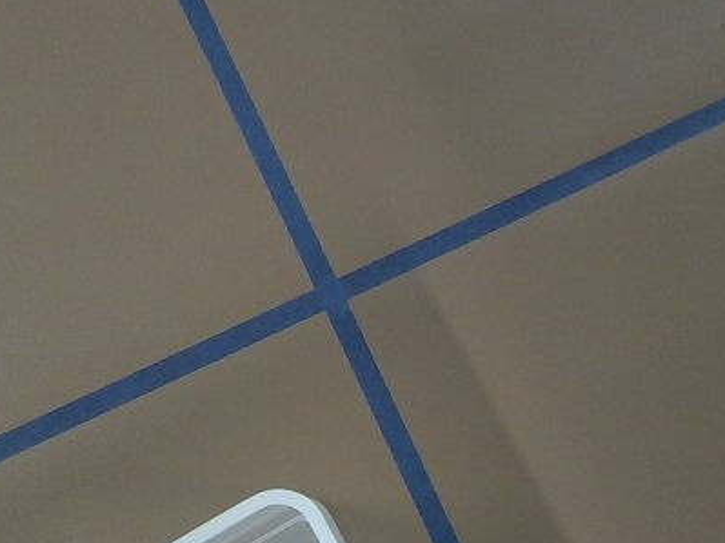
Question: Please report the distance between the lens and the spot at pixel (288,160). Measure in centimeters. Return JSON.
Answer: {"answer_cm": 35.8}

Question: Along the viewing direction, how far away is the spot at pixel (449,31) in centimeters? Return JSON.
Answer: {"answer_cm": 36.6}

Question: What's the length of the vector from the spot at pixel (389,97) to the spot at pixel (482,493) in centimeters? Return JSON.
Answer: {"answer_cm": 16.9}

Question: please estimate depth for the spot at pixel (482,493)
Measure in centimeters. Return JSON.
Answer: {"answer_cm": 33.3}

Question: what is distance of the spot at pixel (291,533) to the camera
Measure in centimeters. Return JSON.
Answer: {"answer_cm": 33.1}

